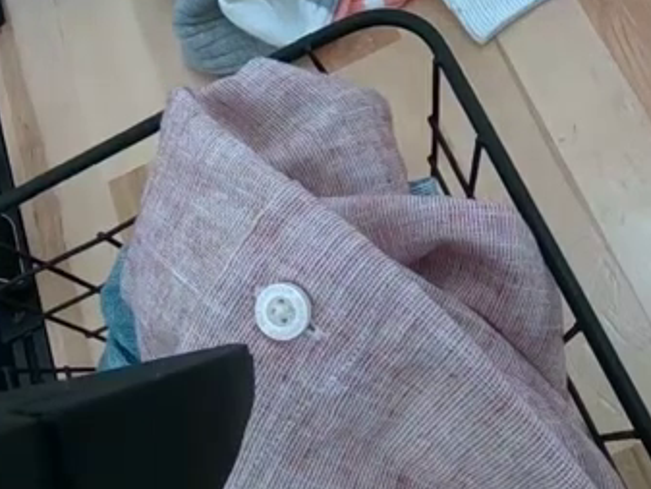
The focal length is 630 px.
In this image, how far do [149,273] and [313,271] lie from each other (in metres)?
0.05

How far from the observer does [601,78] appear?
29.4 cm

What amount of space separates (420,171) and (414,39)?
75 mm

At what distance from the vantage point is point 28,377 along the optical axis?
34.5 centimetres

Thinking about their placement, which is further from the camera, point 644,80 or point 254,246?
point 644,80

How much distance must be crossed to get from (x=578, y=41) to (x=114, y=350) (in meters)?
0.26

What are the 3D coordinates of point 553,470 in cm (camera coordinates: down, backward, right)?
(4.7, -12.3, 4.7)

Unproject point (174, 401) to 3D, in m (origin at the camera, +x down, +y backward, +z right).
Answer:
(0.021, -0.087, -0.020)

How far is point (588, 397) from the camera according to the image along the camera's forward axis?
0.26 m

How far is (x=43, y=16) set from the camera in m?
0.42

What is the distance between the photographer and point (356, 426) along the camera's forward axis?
14.3 centimetres

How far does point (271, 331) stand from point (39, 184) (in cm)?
11.6

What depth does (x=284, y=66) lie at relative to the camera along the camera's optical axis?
18.5 cm

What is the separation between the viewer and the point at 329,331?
14.1 cm

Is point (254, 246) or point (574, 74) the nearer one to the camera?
point (254, 246)

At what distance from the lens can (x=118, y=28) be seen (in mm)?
396

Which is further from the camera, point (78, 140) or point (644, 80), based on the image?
point (78, 140)

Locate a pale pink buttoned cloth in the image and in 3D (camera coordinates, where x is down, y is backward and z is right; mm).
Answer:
[366, 304], at (13, -138, 9)
